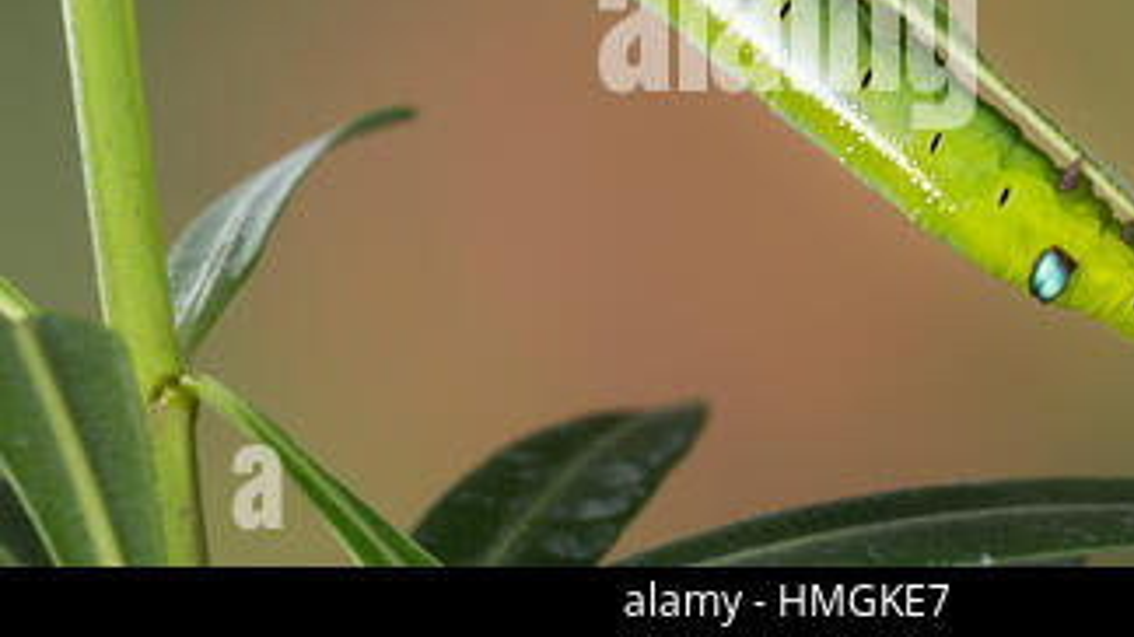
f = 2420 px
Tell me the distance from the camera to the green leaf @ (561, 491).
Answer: ~18.3 centimetres
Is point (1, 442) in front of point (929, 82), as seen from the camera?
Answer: yes
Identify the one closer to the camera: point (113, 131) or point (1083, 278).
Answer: point (113, 131)
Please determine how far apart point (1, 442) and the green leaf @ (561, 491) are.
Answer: ~5.4 centimetres
